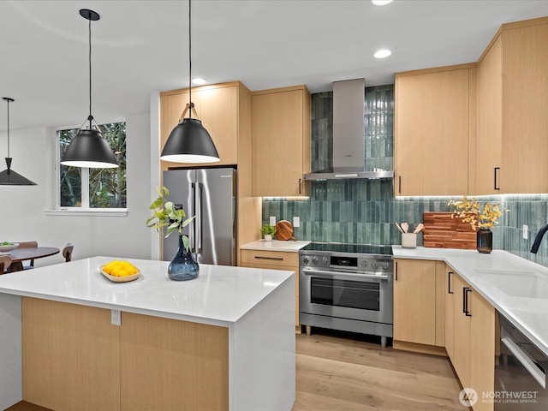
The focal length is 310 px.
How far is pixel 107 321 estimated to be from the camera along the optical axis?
1.70 meters

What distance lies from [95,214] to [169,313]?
4.13m

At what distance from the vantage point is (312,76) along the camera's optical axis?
3.13 meters

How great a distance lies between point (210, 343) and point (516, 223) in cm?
256

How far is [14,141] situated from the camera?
5320mm

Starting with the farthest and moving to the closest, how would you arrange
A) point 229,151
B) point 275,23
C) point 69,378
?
point 229,151 > point 275,23 > point 69,378

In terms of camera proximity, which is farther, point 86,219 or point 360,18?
point 86,219

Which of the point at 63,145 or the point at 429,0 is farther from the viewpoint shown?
the point at 63,145

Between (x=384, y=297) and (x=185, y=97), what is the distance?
9.53 feet

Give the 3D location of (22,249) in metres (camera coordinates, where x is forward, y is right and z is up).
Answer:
(3.86, -3.12, -0.55)

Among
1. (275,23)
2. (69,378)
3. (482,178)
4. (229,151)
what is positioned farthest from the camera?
(229,151)

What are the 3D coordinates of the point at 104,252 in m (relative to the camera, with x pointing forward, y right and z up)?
(4.74, -2.59, -0.71)

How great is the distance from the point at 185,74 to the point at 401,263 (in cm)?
269

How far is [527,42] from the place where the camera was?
2.13m

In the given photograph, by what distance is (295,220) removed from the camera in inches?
147

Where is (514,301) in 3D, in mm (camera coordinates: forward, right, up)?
(1469, 1135, -455)

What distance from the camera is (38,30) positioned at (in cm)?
223

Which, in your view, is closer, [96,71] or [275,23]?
[275,23]

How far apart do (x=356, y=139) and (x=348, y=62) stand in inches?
30.4

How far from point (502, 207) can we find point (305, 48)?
226 cm

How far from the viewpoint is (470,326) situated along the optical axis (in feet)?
6.31

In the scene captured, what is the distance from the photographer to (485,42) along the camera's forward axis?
2412 mm

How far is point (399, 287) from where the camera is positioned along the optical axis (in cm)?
279
